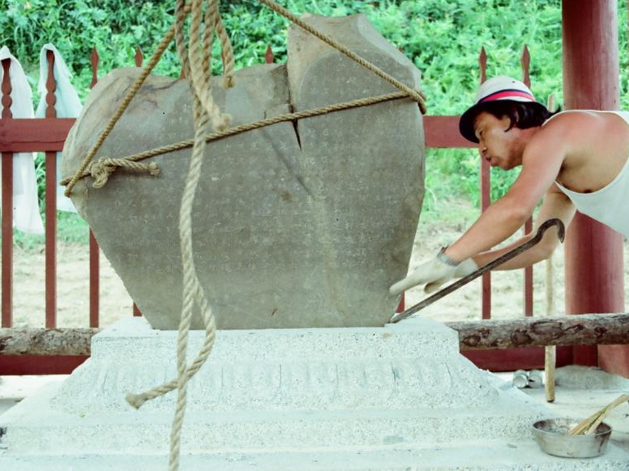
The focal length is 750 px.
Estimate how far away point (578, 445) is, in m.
2.08
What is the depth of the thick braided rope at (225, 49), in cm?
119.8
